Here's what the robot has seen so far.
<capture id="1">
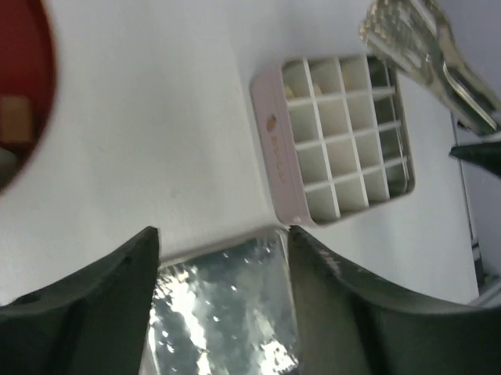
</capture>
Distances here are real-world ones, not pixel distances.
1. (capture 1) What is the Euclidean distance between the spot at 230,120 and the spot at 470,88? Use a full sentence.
The distance from the spot at 230,120 to the spot at 470,88 is 0.218 m.
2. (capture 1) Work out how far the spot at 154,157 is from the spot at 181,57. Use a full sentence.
The distance from the spot at 154,157 to the spot at 181,57 is 0.108 m.
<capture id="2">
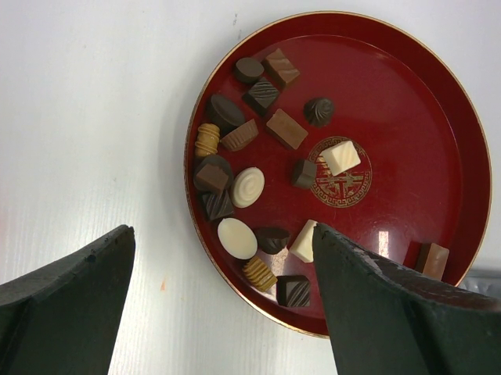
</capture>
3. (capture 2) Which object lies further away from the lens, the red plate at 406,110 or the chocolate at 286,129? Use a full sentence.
Looking at the red plate at 406,110 and the chocolate at 286,129, the one further back is the red plate.
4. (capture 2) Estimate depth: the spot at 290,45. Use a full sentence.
Looking through the camera, the spot at 290,45 is about 0.332 m away.
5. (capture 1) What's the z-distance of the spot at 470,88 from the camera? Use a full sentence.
The depth of the spot at 470,88 is 0.268 m.
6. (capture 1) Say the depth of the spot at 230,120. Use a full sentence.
The distance from the camera to the spot at 230,120 is 0.373 m.
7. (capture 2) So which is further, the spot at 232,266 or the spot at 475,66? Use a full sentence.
Of the spot at 232,266 and the spot at 475,66, the camera is farther from the spot at 475,66.
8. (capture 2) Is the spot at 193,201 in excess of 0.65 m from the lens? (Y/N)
N.
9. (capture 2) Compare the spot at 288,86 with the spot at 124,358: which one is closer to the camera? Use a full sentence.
The spot at 288,86 and the spot at 124,358 differ in depth, and the closer of them is the spot at 124,358.
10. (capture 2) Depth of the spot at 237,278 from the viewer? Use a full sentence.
In camera coordinates, the spot at 237,278 has a depth of 0.291 m.
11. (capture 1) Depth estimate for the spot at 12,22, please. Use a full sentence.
The photo places the spot at 12,22 at a depth of 0.265 m.
